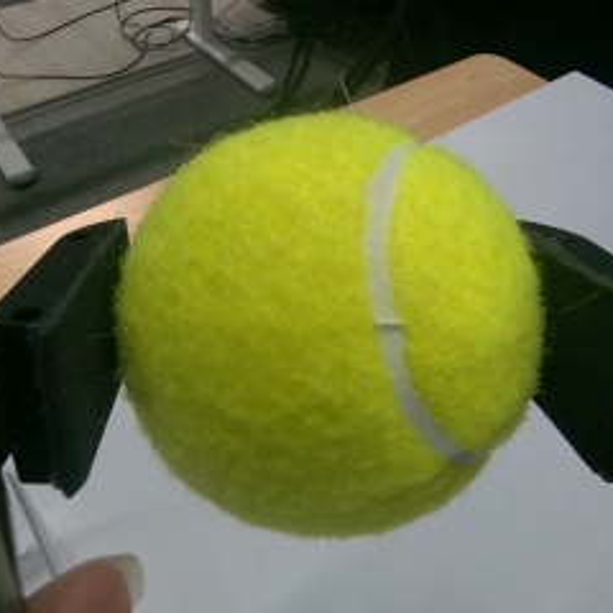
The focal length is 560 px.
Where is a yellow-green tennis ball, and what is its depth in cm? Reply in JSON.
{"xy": [330, 323], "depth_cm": 7.4}
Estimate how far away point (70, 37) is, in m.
1.976
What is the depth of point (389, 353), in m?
0.075
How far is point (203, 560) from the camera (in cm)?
24.4
